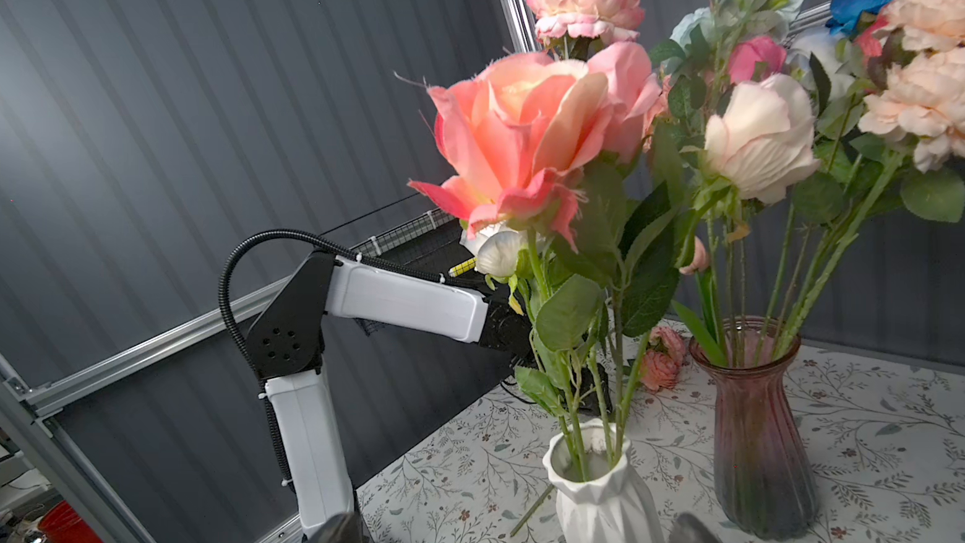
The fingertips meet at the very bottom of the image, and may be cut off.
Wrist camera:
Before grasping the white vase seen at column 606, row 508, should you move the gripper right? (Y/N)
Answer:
Y.
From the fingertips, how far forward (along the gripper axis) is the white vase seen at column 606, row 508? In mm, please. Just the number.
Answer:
147
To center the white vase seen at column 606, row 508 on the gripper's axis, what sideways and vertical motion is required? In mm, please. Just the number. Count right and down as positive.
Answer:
[72, 180]
